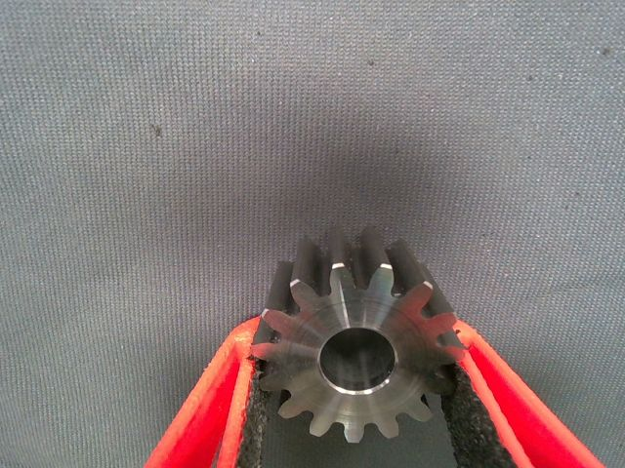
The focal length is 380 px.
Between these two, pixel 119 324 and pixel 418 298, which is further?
pixel 119 324

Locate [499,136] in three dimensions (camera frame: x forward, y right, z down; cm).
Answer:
(8.3, 4.1, -2.4)

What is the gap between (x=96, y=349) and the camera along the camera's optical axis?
102 millimetres

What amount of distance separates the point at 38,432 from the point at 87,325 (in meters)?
0.04

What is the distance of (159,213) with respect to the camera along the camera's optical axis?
0.09 metres

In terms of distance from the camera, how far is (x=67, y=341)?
0.332ft

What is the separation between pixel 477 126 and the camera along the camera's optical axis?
0.08 metres

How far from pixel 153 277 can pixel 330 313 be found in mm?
49

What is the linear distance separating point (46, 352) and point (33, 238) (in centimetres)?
3.3

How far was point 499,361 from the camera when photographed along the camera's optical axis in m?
0.08

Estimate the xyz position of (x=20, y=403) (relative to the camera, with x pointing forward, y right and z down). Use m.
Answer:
(0.106, -0.085, 0.046)

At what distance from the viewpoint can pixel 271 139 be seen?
0.08m

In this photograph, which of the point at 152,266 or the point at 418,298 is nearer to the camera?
the point at 418,298

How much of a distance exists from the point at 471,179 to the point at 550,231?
24mm

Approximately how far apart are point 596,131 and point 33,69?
124mm

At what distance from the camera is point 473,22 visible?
7.7 cm

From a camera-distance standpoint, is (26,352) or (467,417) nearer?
(467,417)

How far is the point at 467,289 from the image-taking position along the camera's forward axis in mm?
94

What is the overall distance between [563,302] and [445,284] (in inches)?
1.26

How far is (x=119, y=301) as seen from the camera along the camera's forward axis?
0.10 meters

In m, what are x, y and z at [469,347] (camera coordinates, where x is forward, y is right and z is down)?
(0.089, 0.036, 0.025)
